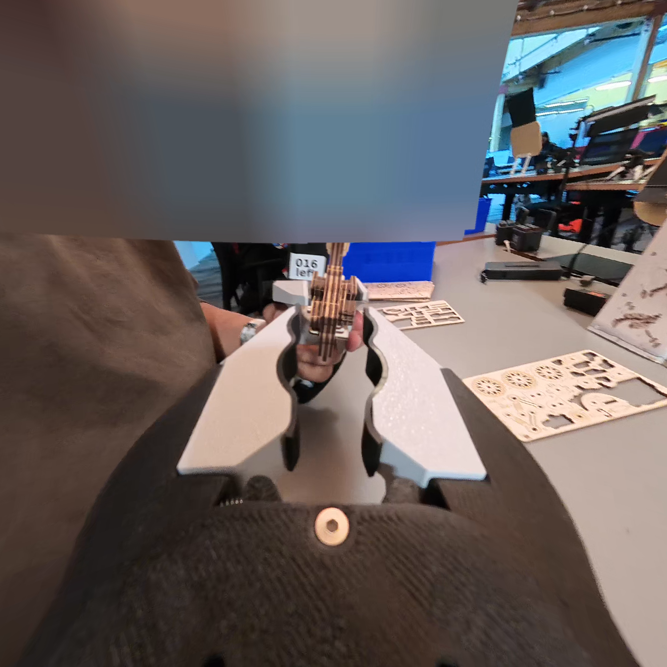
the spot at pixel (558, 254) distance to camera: 0.666 metres
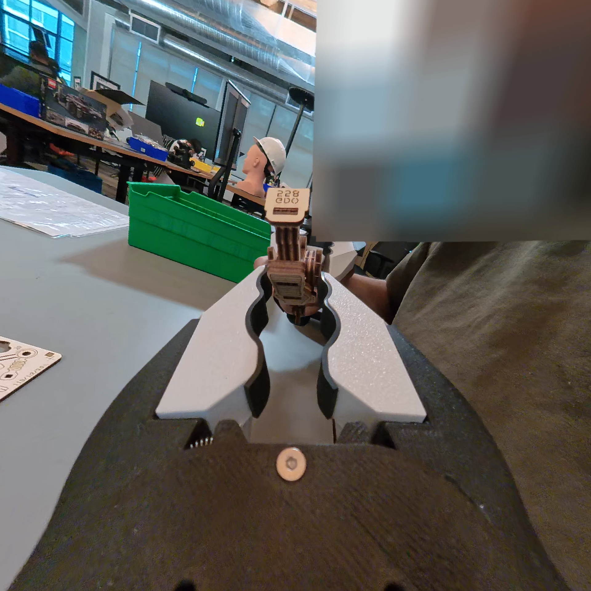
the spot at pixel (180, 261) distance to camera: 0.445 metres
